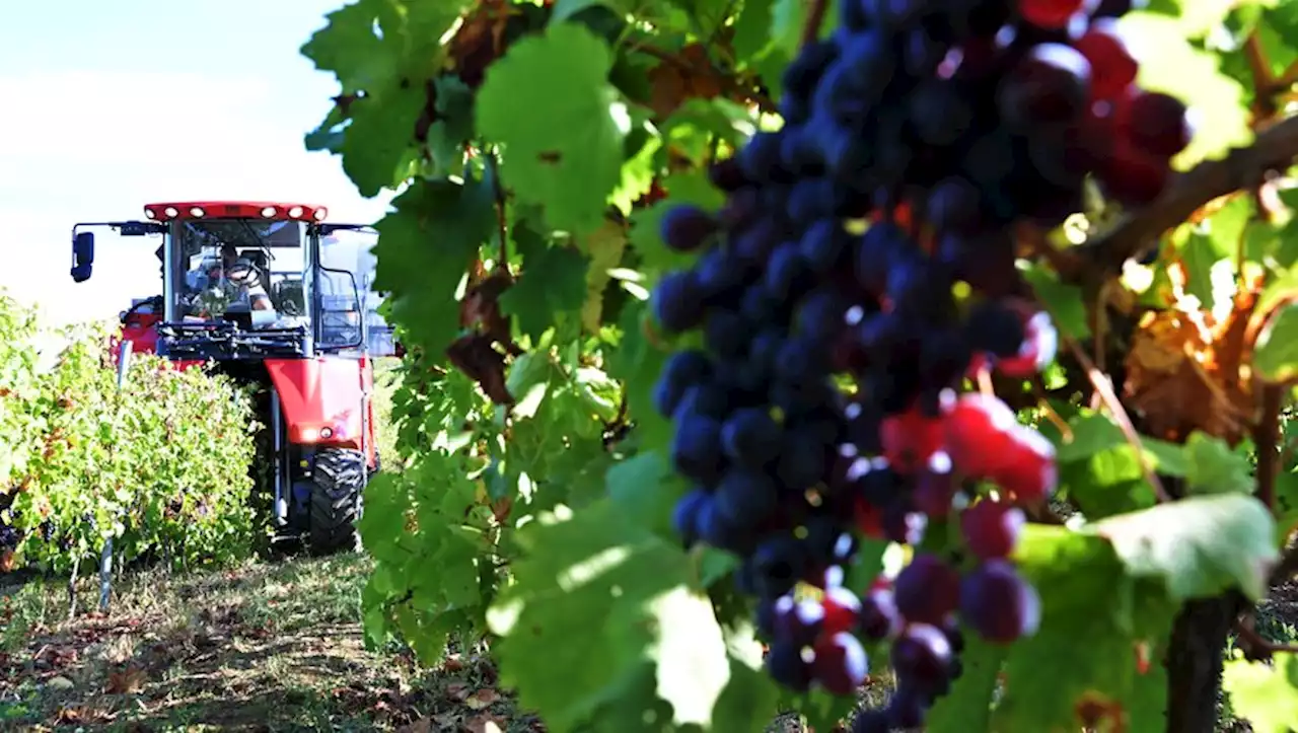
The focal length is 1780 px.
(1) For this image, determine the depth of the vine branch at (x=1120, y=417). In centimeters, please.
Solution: The vine branch at (x=1120, y=417) appears at a camera distance of 47.0 centimetres.
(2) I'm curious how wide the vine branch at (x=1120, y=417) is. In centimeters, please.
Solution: To fit around the vine branch at (x=1120, y=417), the fingers should spread 0.4 centimetres.
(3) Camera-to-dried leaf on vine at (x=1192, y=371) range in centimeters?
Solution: From the lens, the dried leaf on vine at (x=1192, y=371) is about 56.0 centimetres away.
